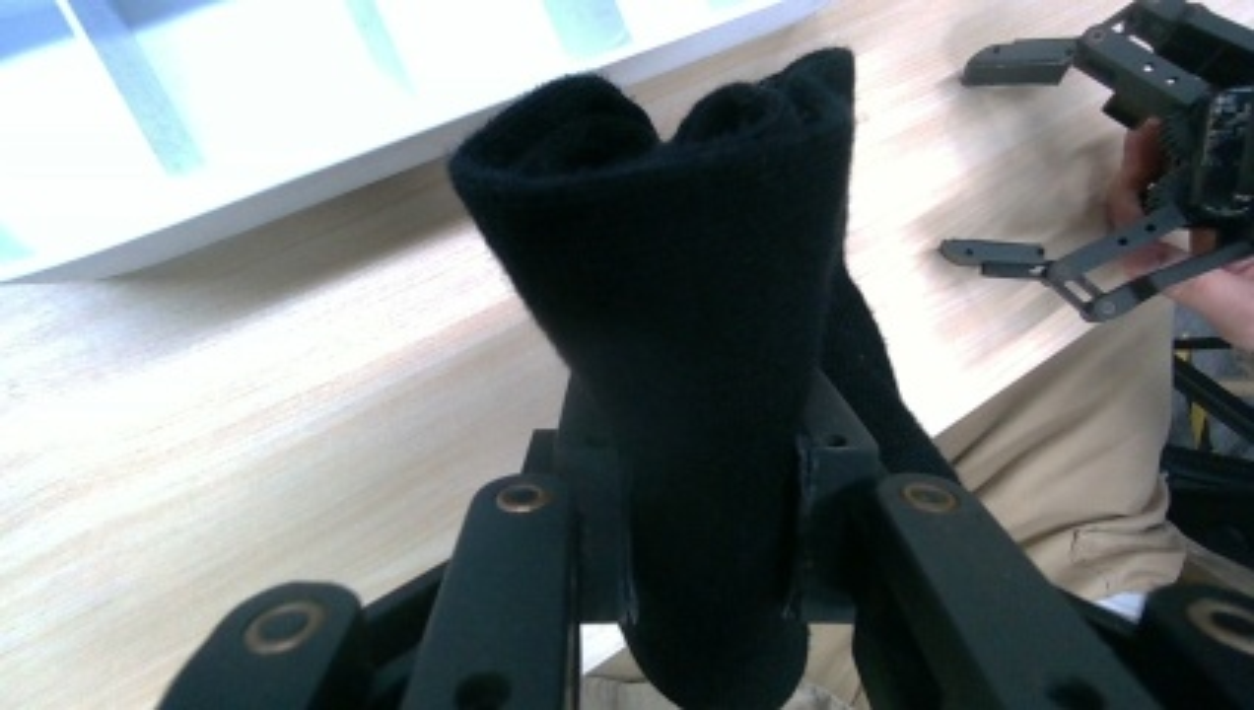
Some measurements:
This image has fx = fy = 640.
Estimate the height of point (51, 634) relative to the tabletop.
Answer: ~0.0 cm
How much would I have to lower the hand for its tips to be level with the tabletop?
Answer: ~12.9 cm
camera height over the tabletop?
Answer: ~23.1 cm
